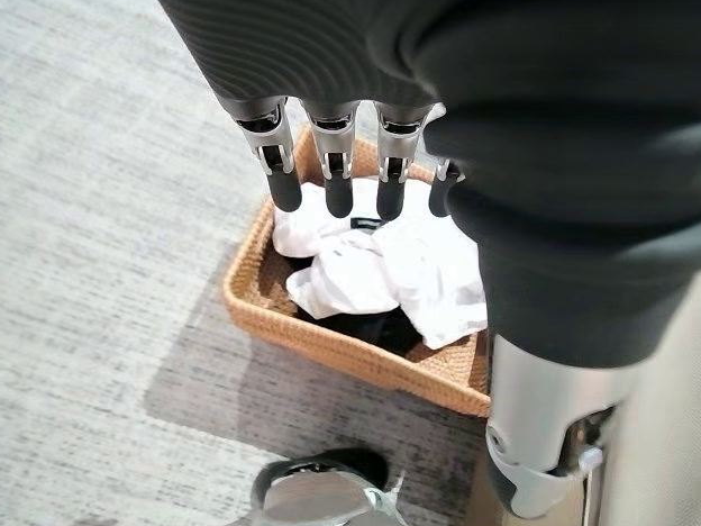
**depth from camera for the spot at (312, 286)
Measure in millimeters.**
395 mm.

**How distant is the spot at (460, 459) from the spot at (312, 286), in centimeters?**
36.6 cm.

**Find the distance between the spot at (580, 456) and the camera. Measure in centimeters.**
7.1 cm.

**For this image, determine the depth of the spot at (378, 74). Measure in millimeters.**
79 mm.

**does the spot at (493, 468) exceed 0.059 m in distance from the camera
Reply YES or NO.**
YES.

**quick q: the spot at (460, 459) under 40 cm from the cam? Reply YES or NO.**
NO.

